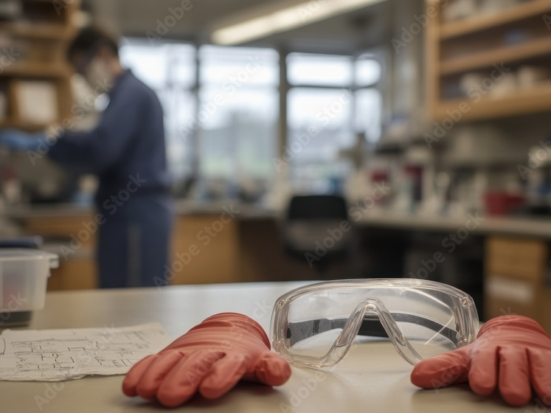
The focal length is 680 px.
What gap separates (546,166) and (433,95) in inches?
35.2

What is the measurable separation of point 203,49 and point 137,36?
829 millimetres

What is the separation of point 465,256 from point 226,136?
18.8 feet

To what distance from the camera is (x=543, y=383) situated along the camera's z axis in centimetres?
58

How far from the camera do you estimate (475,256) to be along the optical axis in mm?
3683

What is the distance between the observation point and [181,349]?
0.62m

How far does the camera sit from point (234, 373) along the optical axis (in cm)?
59

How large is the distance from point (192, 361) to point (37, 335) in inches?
14.6

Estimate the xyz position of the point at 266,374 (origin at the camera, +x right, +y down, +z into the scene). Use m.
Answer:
(-0.01, 0.15, 0.62)

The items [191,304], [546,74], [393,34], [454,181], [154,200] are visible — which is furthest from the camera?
[393,34]

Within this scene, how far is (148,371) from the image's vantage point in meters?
0.59

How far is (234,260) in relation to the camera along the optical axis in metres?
4.96

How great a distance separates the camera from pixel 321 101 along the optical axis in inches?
358

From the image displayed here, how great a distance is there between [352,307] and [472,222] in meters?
2.70

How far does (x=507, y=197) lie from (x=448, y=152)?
2.68 feet

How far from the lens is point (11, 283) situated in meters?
0.94

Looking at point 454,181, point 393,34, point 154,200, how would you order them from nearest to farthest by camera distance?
1. point 154,200
2. point 454,181
3. point 393,34

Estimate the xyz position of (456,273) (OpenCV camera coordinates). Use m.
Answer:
(1.00, 0.37, 3.79)

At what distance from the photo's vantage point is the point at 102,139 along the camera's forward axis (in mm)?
2610

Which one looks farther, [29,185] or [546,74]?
[29,185]

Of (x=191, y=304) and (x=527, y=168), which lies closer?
(x=191, y=304)

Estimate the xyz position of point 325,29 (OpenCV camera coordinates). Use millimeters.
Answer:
(618, -2179, 8387)
